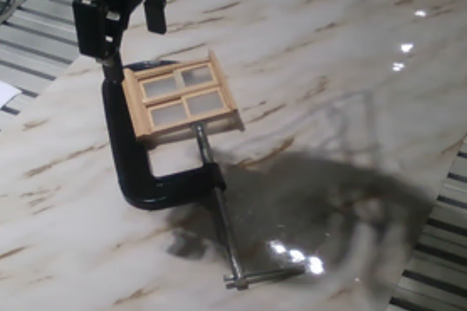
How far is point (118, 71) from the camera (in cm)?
79.9
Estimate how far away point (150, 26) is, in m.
0.863
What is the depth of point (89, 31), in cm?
74.1
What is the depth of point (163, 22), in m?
0.852
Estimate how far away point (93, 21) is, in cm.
73.2
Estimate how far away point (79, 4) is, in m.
0.730
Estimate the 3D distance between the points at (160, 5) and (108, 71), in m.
0.102
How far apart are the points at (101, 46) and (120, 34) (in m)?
0.033
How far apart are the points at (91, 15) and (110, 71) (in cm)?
7.7
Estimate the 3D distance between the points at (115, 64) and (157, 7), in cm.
9.3
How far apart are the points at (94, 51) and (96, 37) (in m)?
0.019
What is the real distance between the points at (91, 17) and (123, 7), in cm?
4.4
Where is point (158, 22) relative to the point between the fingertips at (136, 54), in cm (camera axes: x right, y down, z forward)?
2.2, -3.8, 1.4
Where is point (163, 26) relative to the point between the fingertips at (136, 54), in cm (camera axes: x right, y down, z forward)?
2.8, -3.4, 1.4
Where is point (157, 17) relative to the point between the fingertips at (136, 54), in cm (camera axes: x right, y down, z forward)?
2.1, -4.3, 0.9
